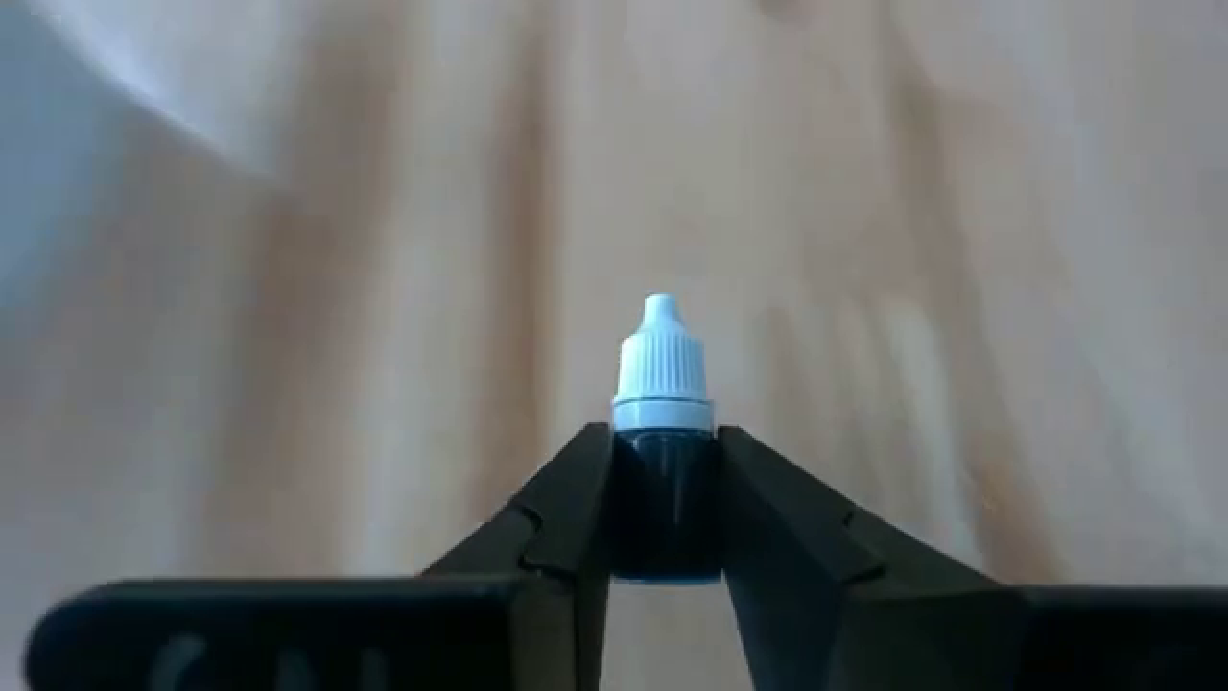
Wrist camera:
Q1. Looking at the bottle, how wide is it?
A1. Roughly 0.016 meters.

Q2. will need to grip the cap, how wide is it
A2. Close to 0.014 meters.

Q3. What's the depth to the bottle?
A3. It's roughly 0.096 meters from the lens.

